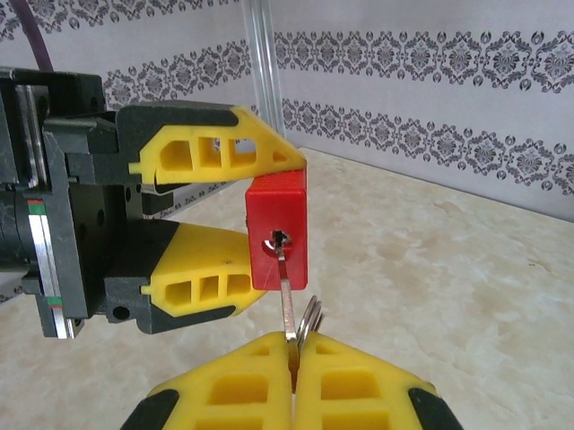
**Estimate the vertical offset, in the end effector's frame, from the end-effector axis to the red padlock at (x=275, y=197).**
It's 2.7 centimeters up in the gripper's frame.

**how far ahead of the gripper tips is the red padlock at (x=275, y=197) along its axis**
Around 4.1 centimeters forward.

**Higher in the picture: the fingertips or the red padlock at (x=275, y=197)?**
In the picture, the red padlock at (x=275, y=197) appears higher than the fingertips.

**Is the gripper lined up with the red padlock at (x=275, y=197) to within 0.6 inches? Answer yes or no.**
no

